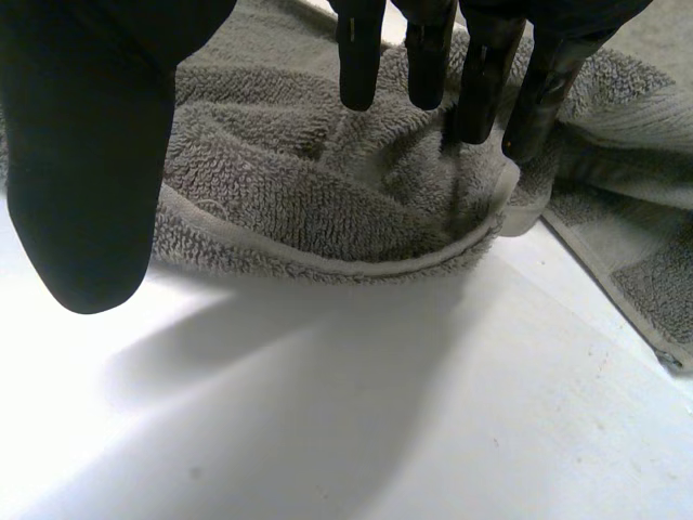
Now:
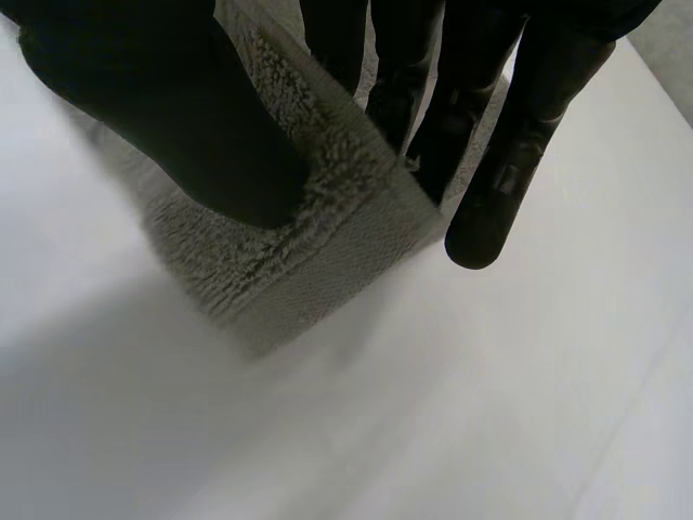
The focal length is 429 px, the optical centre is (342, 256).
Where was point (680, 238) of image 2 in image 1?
out of view
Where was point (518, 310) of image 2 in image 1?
out of view
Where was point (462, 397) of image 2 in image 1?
out of view
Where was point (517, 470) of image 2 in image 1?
out of view
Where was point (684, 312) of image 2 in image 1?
out of view
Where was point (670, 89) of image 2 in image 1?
out of view
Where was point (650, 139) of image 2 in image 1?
out of view
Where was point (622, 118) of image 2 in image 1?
out of view
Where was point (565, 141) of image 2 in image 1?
out of view
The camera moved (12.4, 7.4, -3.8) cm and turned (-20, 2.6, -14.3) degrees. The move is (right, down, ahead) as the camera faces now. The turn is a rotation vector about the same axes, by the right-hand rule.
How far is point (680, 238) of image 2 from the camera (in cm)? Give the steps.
Same point in image 1: out of view, so can't triangulate
Depth by eye ≈ 42.3 cm
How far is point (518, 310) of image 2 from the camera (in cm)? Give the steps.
Same point in image 1: out of view, so can't triangulate
Depth by eye ≈ 27.8 cm
